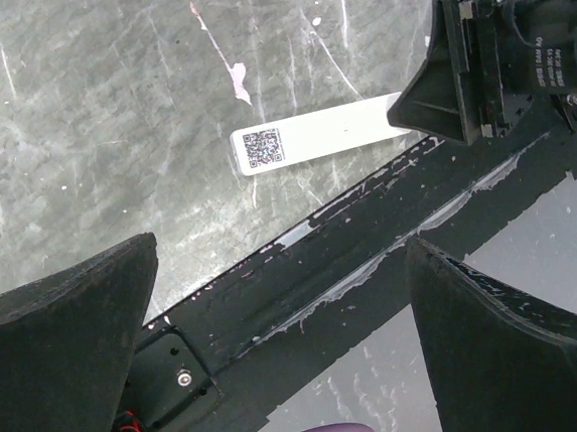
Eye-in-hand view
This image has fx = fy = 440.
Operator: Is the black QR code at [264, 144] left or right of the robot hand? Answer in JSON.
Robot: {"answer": "left"}
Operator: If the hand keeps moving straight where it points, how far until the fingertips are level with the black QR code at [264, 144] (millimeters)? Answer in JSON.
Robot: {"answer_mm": 152}
